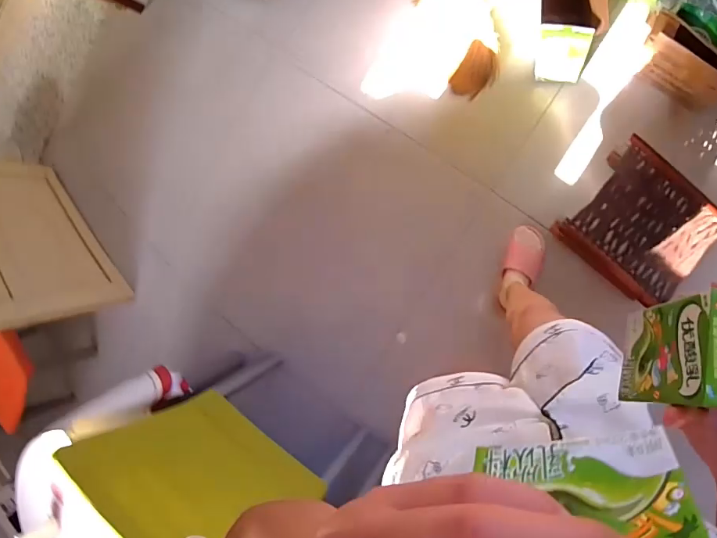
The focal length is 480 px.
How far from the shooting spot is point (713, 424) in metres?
0.223

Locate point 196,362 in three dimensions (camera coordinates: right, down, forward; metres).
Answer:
(-0.585, 0.334, 1.622)

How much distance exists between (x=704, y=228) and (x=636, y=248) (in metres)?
0.167

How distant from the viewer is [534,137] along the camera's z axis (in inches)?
46.55

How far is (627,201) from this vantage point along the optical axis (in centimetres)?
87.9

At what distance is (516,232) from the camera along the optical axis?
1.200 metres

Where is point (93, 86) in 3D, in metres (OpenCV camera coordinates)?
(-1.189, -0.743, 1.743)

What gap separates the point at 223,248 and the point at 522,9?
1.206 meters

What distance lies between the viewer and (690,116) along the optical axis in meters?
1.019

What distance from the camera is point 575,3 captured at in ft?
3.092

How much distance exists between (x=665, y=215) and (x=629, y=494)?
0.966 metres

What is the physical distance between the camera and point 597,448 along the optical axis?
5.11 inches

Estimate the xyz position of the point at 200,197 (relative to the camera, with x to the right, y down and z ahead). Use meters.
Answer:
(-0.574, -0.245, 1.649)

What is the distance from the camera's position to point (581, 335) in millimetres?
586

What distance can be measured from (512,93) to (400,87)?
0.328m

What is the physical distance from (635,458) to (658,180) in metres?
0.945

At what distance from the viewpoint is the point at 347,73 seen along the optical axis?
1392 millimetres
